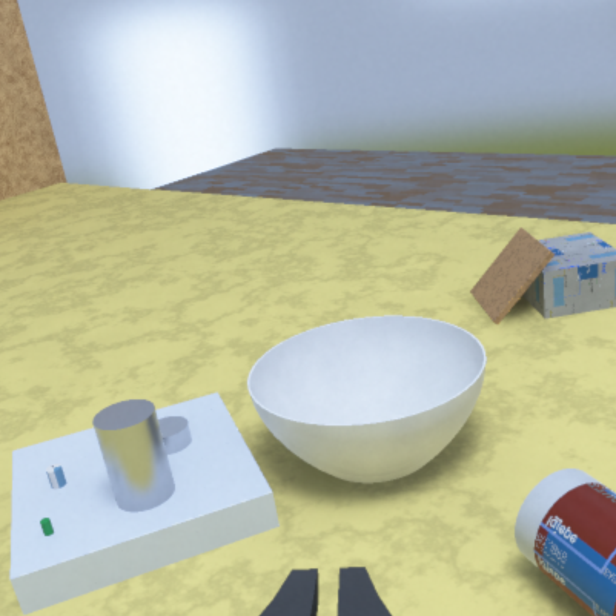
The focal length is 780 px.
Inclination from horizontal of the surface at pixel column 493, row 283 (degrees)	47
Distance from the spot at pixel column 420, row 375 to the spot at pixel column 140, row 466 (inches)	8
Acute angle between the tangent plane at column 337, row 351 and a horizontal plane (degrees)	69
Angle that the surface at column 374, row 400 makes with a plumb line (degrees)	42
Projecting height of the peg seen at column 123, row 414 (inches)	2
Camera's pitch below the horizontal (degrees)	21
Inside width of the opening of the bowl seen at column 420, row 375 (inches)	6
